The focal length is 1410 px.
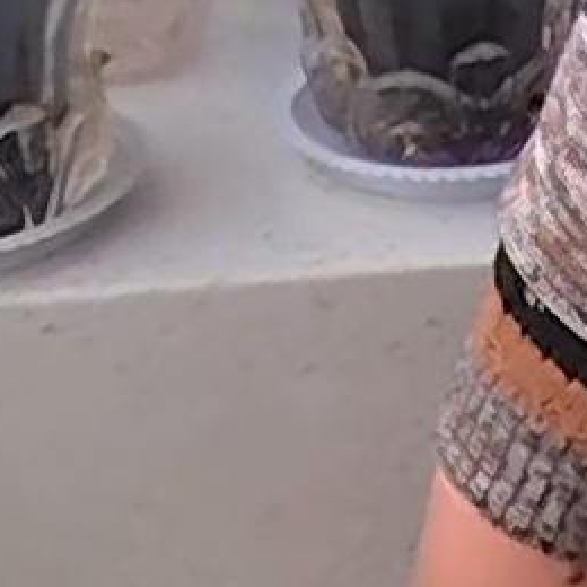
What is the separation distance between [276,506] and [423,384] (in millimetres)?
75

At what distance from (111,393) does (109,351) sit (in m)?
0.019

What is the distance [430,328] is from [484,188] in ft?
0.162

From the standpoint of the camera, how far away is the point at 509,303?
337mm

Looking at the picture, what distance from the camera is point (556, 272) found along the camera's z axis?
0.318 meters

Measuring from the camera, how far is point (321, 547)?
0.515 meters

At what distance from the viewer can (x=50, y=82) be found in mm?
457

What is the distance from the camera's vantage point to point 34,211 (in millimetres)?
465

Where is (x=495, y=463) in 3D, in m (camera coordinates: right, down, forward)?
(0.049, 0.041, 0.344)

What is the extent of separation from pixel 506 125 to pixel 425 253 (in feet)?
0.186

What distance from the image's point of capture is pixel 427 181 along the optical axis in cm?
46.9

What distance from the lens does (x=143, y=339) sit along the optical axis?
46.5 cm

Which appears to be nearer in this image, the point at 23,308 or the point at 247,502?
the point at 23,308

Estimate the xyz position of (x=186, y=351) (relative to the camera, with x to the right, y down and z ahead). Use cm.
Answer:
(-3.4, 1.8, 46.8)

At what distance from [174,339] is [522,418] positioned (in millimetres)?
158

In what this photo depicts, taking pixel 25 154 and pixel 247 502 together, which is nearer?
pixel 25 154

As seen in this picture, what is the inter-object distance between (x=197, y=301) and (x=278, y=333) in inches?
1.13

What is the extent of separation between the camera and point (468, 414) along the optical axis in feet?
1.161

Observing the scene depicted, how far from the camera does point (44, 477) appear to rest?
0.502 m

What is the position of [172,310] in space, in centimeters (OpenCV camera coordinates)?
(-3.8, 0.5, 45.8)
